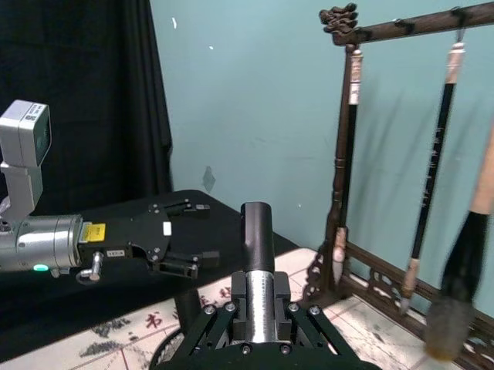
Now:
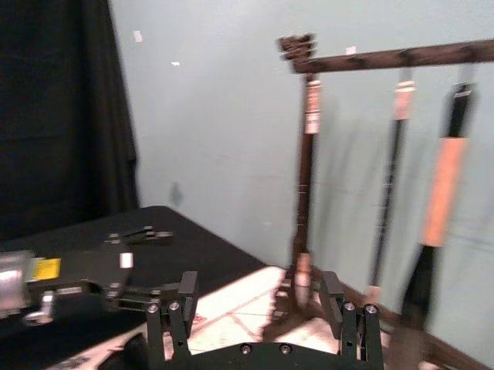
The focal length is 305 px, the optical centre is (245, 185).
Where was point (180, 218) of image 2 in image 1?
[212, 200]
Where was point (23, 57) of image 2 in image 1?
[69, 45]
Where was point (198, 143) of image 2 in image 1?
[231, 127]
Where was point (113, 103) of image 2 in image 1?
[149, 89]
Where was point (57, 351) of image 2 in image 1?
[103, 312]
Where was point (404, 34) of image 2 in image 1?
hidden
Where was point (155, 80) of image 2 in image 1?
[189, 66]
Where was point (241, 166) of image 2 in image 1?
[274, 148]
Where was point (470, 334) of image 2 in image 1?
hidden
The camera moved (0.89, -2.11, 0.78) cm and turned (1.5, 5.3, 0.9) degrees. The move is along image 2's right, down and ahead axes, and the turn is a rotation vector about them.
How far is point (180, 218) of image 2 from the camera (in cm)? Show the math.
Same point in image 1: (212, 200)
Lens distortion: small
Corrected for the turn = (212, 200) rotated by (-1.5, -5.3, -0.9) degrees = (183, 209)
Parallax in y = 209 - 218 = -9 px, too small to triangulate
Depth by eye: about 74.4 cm
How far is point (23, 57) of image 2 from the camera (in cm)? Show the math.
Same point in image 1: (69, 45)
Lens distortion: small
Corrected for the turn = (69, 45) rotated by (-1.5, -5.3, -0.9) degrees = (29, 50)
Parallax in y = 50 - 57 = -7 px, too small to triangulate
Depth by eye: about 71.2 cm
